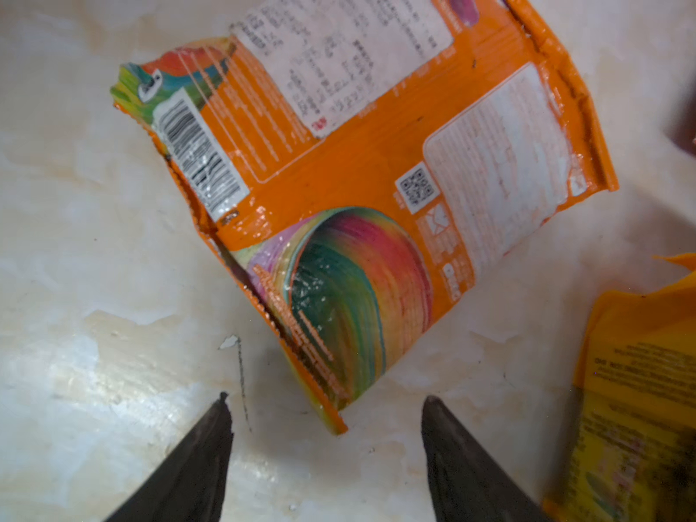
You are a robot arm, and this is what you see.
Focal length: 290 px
1. At what distance from the camera does the surface at (189, 145) appear, in centimetres? Return JSON.
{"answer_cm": 8}
2. Tell me which of the orange packet at pixel (370, 180) and the surface at (599, 284) is more distant from the lens. Return JSON.
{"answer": "surface at (599, 284)"}
3. Estimate, in the real 3D scene, the distance from the surface at (599, 284) to the orange packet at pixel (370, 180). (in centimetres) Return JSON.
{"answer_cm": 14}
4. Say whether the surface at (279, 478) is located less than 30 cm from the camera that shot this. Return JSON.
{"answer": true}
